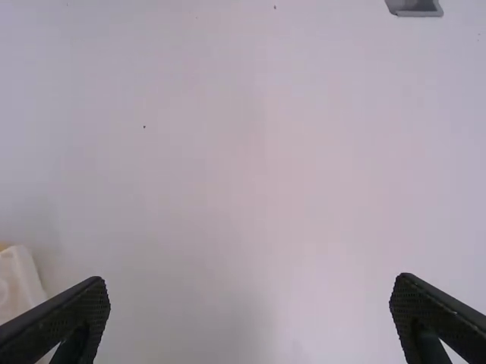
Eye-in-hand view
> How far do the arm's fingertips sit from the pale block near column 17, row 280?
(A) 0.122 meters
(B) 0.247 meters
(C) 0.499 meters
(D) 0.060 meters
A
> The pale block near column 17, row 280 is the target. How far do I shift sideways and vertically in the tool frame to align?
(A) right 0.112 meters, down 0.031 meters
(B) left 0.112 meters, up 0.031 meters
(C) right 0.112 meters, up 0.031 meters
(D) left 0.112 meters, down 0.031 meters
D
